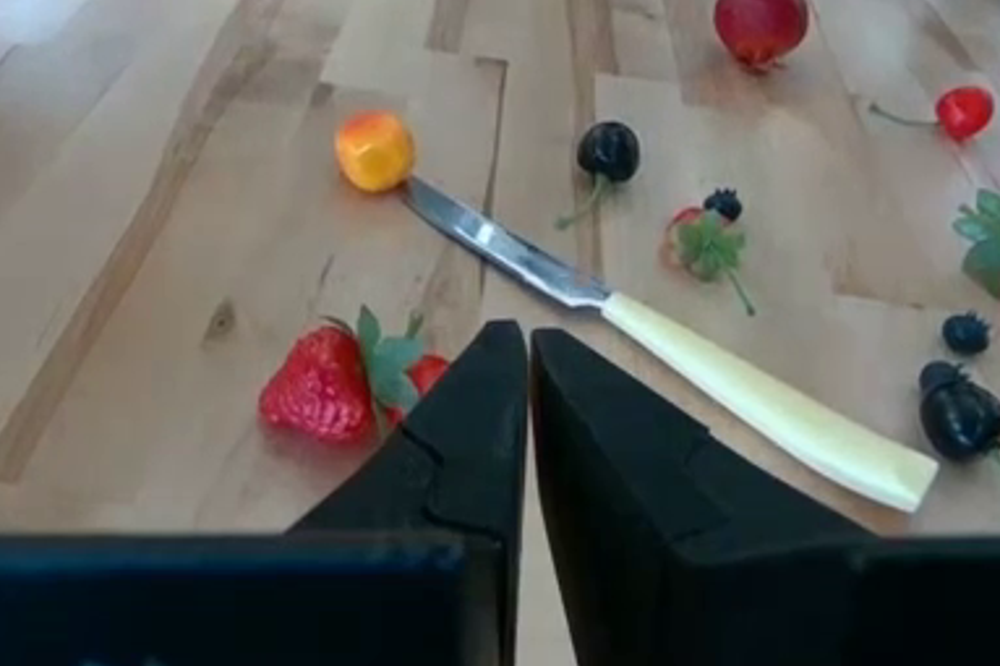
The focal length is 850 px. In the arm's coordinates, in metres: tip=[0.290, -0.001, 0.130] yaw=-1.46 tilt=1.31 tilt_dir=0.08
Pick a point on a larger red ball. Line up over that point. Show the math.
Larger red ball: pixel (758, 14)
Where the gripper would land: below the image
Offset right in the image ~ 0.153 m
Offset up in the image ~ 0.330 m
Image right, in the arm's axes = (cos(yaw), sin(yaw)) = (cos(-1.46), sin(-1.46)) = (0.111, -0.994)
Image up, in the arm's axes = (-sin(yaw), cos(yaw)) = (0.994, 0.111)
Move = offset right * image right + offset up * image up = 0.153 * (0.111, -0.994) + 0.330 * (0.994, 0.111) = (0.345, -0.115) m
Target = tip + move = (0.290, -0.001) + (0.345, -0.115) = (0.635, -0.116) m
Distance to move = sqrt(0.345**2 + (-0.115)**2) = 0.364 m
Lined up already (within 0.02 m)? 0.364 >= 0.02, so no
